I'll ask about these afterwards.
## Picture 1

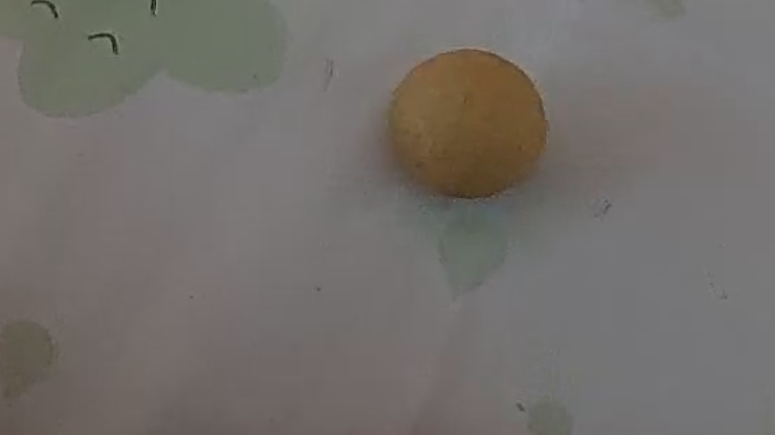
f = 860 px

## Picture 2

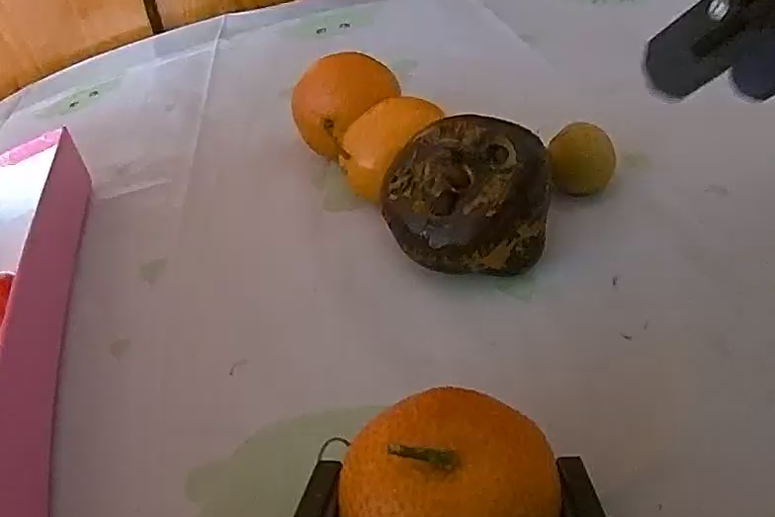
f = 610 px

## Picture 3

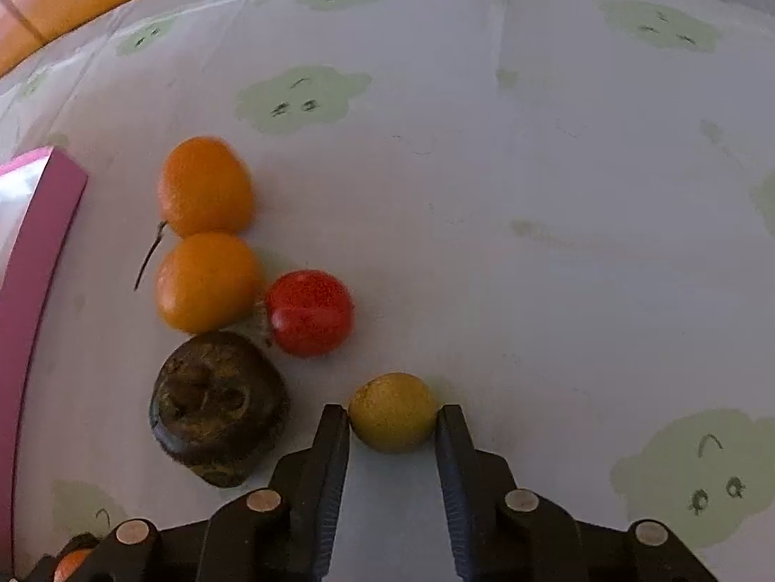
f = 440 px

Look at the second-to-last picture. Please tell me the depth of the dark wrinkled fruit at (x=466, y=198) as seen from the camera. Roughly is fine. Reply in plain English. The dark wrinkled fruit at (x=466, y=198) sits about 0.16 m away.
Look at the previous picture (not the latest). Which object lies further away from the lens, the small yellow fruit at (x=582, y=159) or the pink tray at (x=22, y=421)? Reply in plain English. That would be the small yellow fruit.
